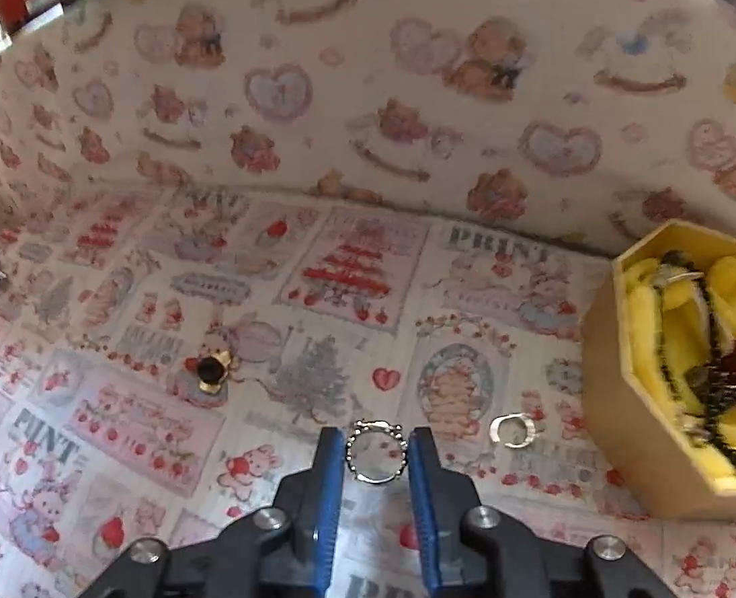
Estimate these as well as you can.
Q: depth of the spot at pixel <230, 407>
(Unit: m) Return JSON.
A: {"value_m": 0.150}
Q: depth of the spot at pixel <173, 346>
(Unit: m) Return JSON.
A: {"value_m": 0.167}
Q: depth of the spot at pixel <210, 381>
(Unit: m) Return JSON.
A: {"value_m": 0.156}
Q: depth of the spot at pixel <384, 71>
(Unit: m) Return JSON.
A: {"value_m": 0.157}
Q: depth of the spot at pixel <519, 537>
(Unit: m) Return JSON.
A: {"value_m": 0.065}
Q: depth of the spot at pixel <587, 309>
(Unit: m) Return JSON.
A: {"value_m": 0.169}
